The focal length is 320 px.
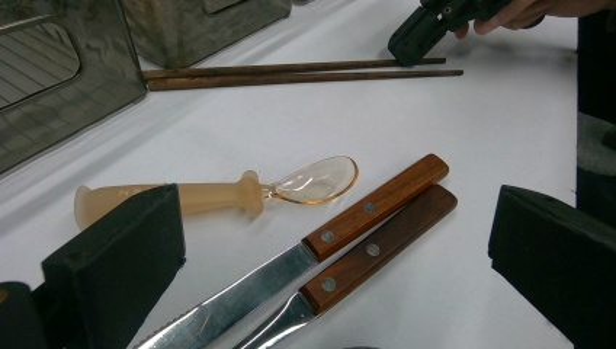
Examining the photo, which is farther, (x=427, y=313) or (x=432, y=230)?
(x=432, y=230)

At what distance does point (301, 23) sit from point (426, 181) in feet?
0.694

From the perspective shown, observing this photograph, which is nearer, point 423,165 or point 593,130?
point 423,165

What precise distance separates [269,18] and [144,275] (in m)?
0.273

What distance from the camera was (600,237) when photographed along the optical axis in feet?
0.201

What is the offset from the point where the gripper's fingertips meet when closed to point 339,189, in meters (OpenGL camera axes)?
(0.008, -0.001, -0.063)

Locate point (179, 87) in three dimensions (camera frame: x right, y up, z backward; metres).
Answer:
(-0.088, 0.060, -0.216)

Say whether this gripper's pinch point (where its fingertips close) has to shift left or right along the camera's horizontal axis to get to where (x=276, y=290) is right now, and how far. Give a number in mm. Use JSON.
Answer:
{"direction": "left", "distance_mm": 23}

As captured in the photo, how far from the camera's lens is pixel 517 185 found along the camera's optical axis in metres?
0.196

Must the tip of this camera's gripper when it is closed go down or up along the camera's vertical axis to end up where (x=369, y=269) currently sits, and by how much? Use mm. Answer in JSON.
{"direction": "down", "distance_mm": 34}

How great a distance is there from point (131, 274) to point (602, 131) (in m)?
1.819

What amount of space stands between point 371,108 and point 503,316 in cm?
15.0

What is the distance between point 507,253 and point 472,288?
79mm

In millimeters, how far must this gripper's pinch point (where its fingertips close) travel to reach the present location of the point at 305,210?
54

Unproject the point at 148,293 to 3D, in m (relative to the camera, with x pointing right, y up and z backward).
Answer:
(-0.035, -0.026, -0.068)

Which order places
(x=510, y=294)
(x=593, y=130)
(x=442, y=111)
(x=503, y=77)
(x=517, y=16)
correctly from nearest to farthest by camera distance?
1. (x=510, y=294)
2. (x=442, y=111)
3. (x=517, y=16)
4. (x=503, y=77)
5. (x=593, y=130)

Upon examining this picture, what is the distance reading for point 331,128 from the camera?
21.0 centimetres

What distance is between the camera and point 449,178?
0.193 metres

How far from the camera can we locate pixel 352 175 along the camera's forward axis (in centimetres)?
18.5

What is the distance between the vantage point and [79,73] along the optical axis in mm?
162

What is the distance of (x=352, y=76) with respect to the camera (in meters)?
0.249

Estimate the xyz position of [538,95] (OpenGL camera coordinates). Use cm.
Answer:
(19.9, 6.9, -27.1)

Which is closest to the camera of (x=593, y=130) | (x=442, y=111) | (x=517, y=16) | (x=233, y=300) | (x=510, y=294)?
(x=233, y=300)

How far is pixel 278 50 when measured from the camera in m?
0.268

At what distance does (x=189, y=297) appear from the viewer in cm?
13.0

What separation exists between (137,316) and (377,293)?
0.339 feet

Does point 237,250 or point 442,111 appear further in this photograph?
point 442,111
